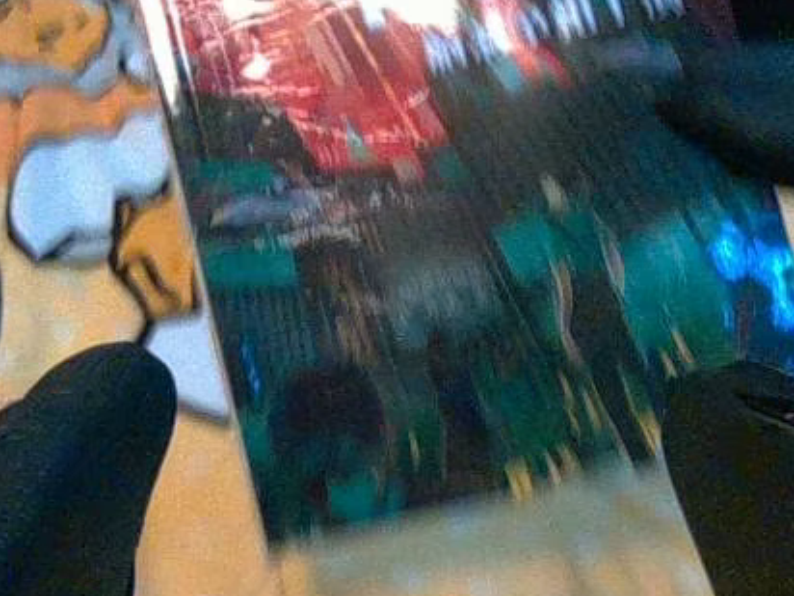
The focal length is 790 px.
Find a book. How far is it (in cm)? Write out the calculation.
Position in the image: (469, 255)
Endpoints: (191, 216), (652, 105)
Apparent size = √((652 - 191)² + (216 - 105)²) = 474 px
Real size ≈ 11.3 cm
Distance from the camera = focal length × real size / apparent size = 790 × 11.3 / 474 = 18.8 cm
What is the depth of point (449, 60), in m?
0.193
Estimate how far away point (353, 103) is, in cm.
18.8
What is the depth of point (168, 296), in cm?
34.4
